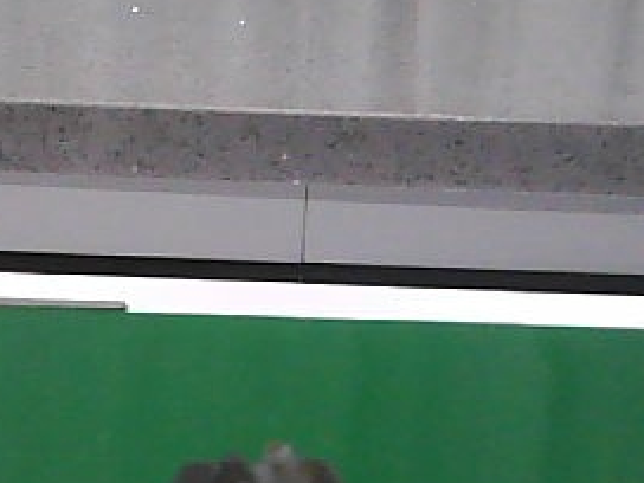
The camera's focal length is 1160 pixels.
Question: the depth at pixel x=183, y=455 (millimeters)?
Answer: about 351 mm

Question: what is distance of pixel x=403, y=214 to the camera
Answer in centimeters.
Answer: about 61.5 cm

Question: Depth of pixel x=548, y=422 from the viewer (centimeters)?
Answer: about 38.1 cm

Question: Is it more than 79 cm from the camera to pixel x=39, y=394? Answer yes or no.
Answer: no

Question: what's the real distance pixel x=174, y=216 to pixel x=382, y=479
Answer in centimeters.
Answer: about 29.8 cm

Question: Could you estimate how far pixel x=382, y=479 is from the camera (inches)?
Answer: about 13.6 in

